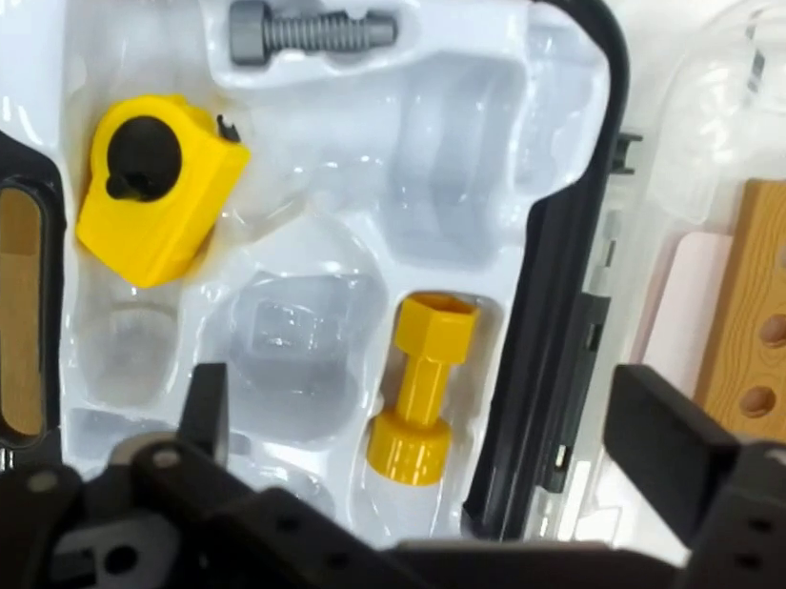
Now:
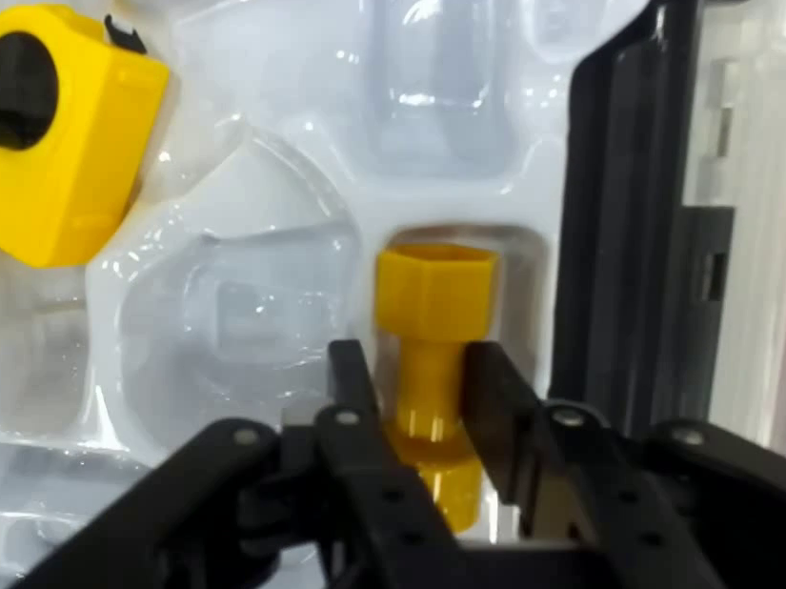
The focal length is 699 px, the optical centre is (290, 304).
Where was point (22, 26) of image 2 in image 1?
[153, 113]
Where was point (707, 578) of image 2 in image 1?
on the gripper
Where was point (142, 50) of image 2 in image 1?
[237, 139]
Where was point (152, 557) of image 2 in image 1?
on the gripper
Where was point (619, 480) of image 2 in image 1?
on the gripper
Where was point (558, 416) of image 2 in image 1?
on the gripper
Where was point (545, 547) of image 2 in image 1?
on the gripper
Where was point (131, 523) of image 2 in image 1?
on the gripper
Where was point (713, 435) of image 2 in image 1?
on the gripper
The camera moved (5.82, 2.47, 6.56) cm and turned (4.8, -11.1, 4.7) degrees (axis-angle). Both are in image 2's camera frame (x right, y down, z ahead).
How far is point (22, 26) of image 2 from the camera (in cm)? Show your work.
Match in image 1: (153, 113)
Lens distortion: small
With the camera's turn undone = (153, 113) rotated by (-4.8, 11.1, -4.7) degrees = (279, 184)
Shift in x = 279 − 22 = 257 px
Pixels from centre = 279 − 290 = -11 px
Depth = (focal length × move right − pixels from centre × move ahead) / shift = (699 × 5.82 − (-11) × 6.56) / 257 = (4068.18 − (-72.16)) / 257 = 4140.34 / 257 = 16.1 cm
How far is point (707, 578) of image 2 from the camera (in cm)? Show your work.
Match in image 1: it moves with the camera, so can't triangulate
Estimated depth ≈ 7.9 cm
